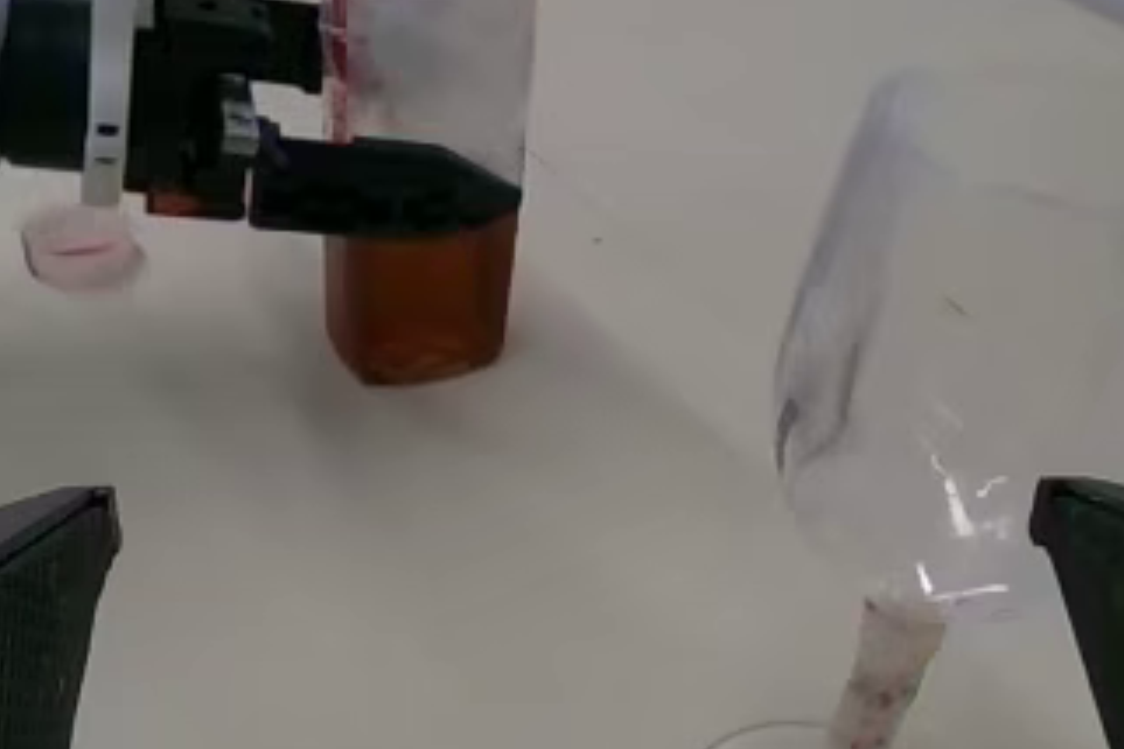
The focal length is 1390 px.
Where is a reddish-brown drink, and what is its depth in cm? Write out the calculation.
Pixel: (428, 288)
Edges: (328, 318), (508, 291)
Apparent size = sqrt((508 - 328)**2 + (318 - 291)**2) = 182 px
Actual size ~ 5.5 cm
Depth = focal length * actual size / apparent size = 1390 * 5.5 / 182 = 42.0 cm
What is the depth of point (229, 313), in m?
0.46
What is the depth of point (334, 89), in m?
0.39
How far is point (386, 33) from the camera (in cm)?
36.1
